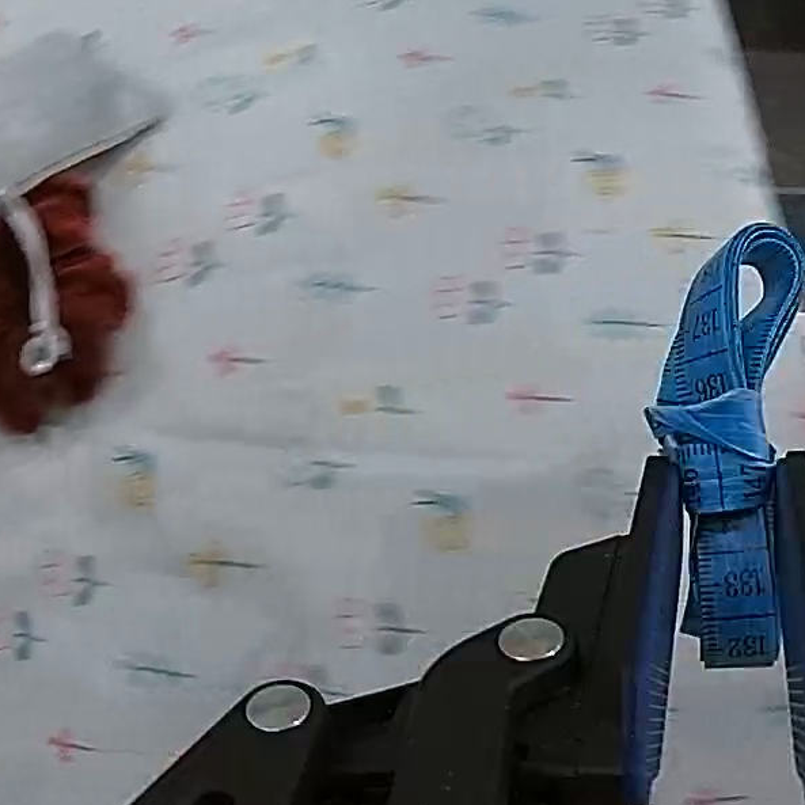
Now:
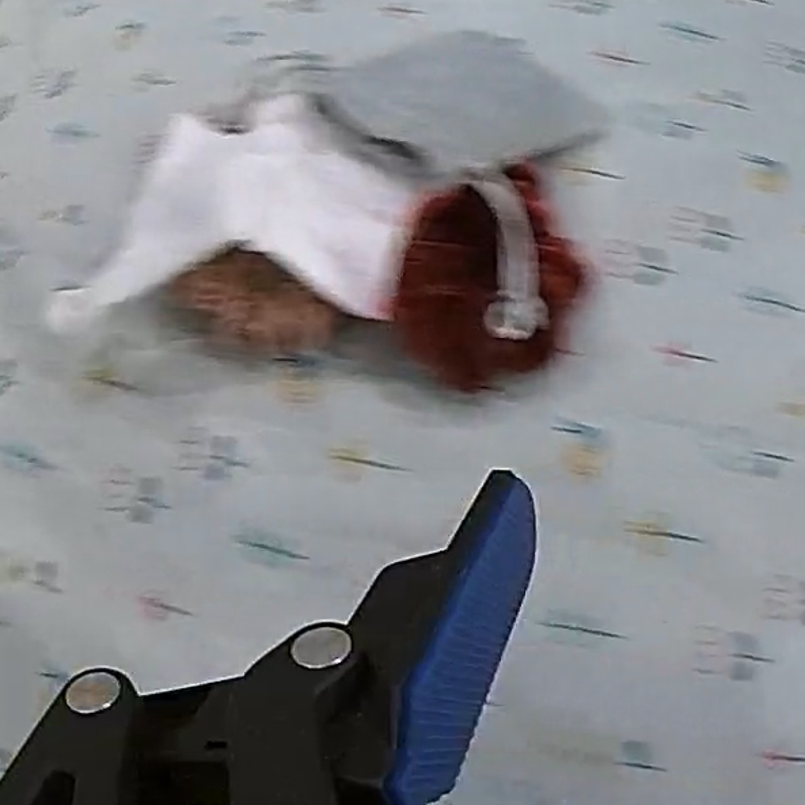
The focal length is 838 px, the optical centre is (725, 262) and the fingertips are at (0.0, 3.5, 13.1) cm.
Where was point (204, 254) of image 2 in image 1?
out of view
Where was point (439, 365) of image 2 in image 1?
out of view
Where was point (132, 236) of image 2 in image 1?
out of view
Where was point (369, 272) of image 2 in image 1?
out of view
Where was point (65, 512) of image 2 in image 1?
out of view
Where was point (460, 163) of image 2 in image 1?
out of view
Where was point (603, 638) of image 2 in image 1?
[172, 678]
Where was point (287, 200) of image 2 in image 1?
out of view
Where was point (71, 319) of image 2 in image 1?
out of view
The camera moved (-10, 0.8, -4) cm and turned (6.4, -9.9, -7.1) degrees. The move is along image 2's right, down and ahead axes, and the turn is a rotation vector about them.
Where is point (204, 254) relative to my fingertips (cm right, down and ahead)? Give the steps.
In image 1: out of view, so can't triangulate
Depth ≈ 20.7 cm
Right of the camera ≈ -14.9 cm
Down from the camera ≈ -0.2 cm
From the fingertips = (right, down, depth) - fingertips = (-14.9, -0.2, 20.7) - (0.0, 3.5, 13.1) = (-14.9, -3.7, 7.6) cm
Would the fingertips close on that exact spot? no
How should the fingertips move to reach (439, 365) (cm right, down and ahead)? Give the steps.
In image 1: out of view, so can't triangulate
Depth ≈ 24.1 cm
Right of the camera ≈ -8.6 cm
Down from the camera ≈ 3.1 cm
From the fingertips = (right, down, depth) - fingertips = (-8.6, 3.1, 24.1) - (0.0, 3.5, 13.1) = (-8.6, -0.4, 11.0) cm
Would the fingertips close on that exact spot? no
